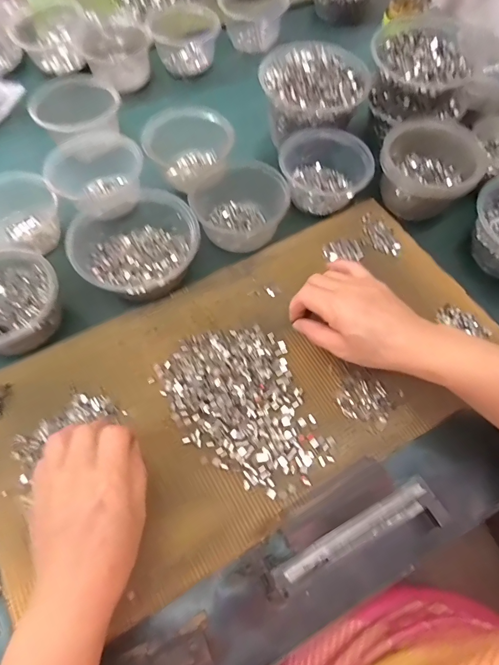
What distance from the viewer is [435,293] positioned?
1.397 feet

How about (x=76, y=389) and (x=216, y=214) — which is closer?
(x=76, y=389)

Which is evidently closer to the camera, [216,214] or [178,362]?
[178,362]

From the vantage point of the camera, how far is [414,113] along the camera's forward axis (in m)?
0.470

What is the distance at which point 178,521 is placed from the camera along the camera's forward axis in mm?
313

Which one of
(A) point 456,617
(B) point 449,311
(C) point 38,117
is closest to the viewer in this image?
(A) point 456,617

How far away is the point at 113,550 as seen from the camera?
0.802 ft

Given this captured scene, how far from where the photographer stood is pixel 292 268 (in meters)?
0.438

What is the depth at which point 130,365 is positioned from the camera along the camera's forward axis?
1.254 ft

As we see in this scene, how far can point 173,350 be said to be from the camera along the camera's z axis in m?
0.387

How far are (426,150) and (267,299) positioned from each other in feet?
0.937

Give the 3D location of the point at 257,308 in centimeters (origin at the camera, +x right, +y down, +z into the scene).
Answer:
(0.9, -2.6, 41.4)

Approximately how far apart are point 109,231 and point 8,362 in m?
0.186

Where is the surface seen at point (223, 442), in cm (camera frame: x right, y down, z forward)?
(-2.5, 10.3, 34.4)

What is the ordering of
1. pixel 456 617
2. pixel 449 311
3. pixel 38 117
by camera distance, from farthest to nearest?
1. pixel 38 117
2. pixel 449 311
3. pixel 456 617

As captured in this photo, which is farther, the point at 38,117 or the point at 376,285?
the point at 38,117

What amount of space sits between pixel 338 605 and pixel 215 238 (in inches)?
15.59

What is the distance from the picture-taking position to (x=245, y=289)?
42.6 centimetres

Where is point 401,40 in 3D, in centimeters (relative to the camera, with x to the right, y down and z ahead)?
(19.1, -36.7, 46.6)

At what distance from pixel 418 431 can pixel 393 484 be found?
0.193 ft

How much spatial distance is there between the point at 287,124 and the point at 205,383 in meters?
0.360

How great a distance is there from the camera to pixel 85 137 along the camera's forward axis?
0.489m

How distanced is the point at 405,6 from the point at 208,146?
45.7cm
